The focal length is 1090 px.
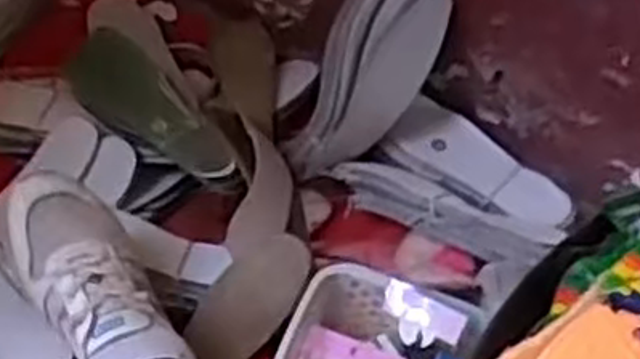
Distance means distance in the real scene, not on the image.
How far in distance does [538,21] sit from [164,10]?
0.439 m

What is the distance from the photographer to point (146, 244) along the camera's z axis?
3.113ft

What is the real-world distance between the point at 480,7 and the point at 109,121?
35.7cm

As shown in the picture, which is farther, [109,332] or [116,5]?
[116,5]

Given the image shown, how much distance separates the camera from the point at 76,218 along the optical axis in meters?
0.838

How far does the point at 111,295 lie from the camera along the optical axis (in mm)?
825

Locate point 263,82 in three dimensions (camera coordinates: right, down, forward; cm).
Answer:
(-5.8, -9.9, 113.1)

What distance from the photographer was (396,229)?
3.337ft

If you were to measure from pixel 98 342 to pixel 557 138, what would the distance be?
1.597ft

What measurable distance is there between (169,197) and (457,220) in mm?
269

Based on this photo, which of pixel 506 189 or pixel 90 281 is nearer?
pixel 90 281

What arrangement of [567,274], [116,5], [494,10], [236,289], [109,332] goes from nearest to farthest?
[567,274], [109,332], [236,289], [494,10], [116,5]

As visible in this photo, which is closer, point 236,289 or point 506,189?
point 236,289

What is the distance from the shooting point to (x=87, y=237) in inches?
32.91

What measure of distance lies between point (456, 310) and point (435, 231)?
135 millimetres

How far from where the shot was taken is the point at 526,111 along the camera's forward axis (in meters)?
1.054

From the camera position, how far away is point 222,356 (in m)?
0.894

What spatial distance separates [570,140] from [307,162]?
0.819ft

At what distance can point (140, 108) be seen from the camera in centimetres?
99.7

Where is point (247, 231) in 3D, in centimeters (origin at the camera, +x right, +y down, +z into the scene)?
(-6.1, 4.4, 91.4)

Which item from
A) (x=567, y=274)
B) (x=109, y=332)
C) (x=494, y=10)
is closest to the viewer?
(x=567, y=274)

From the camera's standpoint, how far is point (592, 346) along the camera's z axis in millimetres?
584

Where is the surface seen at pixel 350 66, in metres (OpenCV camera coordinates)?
(0.027, -0.101, 0.992)
